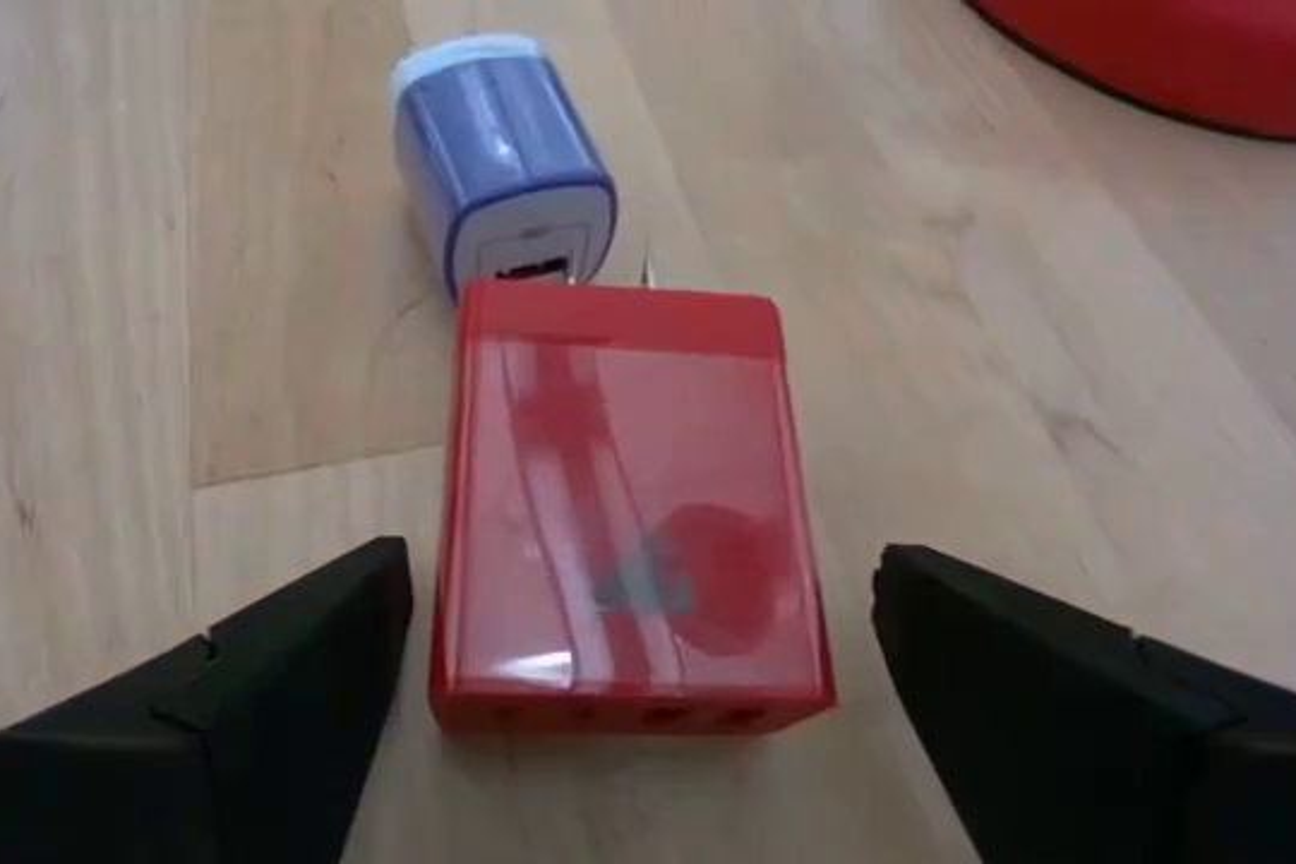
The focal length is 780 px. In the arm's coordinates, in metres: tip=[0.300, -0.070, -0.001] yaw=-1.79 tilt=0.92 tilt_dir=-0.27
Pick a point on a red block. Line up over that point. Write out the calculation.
Red block: at (630, 610)
Spot straight below the gripper: (636, 568)
Gap right in the image ≈ -0.004 m
Gap up in the image ≈ -0.013 m
Image right, in the arm's axes = (cos(yaw), sin(yaw)) = (cos(-1.79), sin(-1.79)) = (-0.217, -0.976)
Image up, in the arm's axes = (-sin(yaw), cos(yaw)) = (0.976, -0.217)
Move = gap right × image right + gap up × image up = -0.004 × (-0.217, -0.976) + (-0.013) × (0.976, -0.217) = (-0.012, 0.007) m
New position = tip + move = (0.300, -0.070) + (-0.012, 0.007) = (0.288, -0.063) m
Length of the move = √((-0.012)² + 0.007²) = 0.014 m
Lined up to begin with (within 0.02 m)? 0.014 < 0.02, so yes
